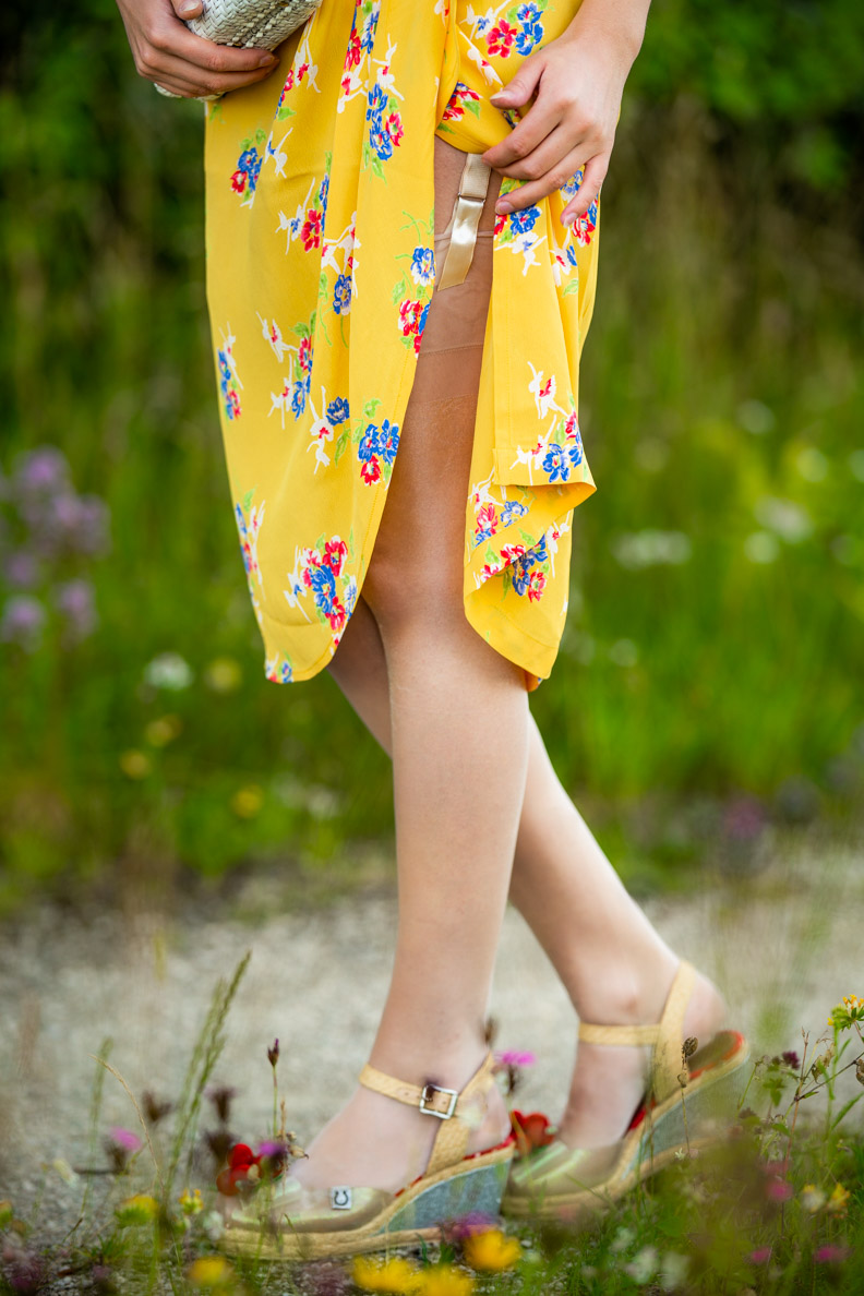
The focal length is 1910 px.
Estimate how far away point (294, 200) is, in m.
1.304
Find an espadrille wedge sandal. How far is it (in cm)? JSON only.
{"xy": [380, 1209], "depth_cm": 135.8}
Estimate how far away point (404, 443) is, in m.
1.280
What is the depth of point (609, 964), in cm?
143.2
